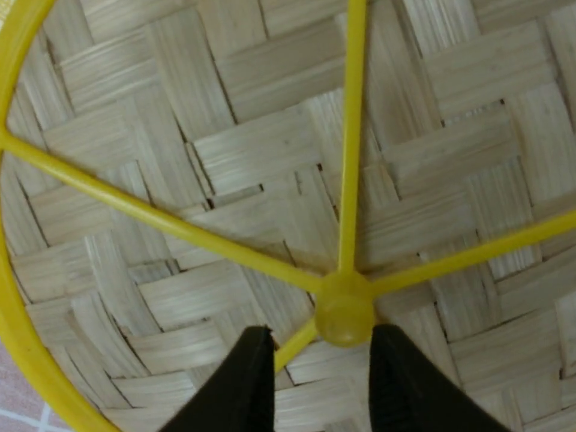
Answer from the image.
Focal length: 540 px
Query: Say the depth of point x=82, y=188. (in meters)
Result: Looks like 0.140 m.
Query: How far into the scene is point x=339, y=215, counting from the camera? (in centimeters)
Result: Approximately 13.6 cm.
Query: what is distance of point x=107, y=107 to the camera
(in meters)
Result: The camera is 0.133 m from point x=107, y=107.
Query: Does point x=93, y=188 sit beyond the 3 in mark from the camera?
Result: Yes
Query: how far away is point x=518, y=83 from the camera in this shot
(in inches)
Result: The camera is 4.8 in from point x=518, y=83.
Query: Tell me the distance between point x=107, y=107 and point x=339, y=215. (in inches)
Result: Looks like 2.4 in.
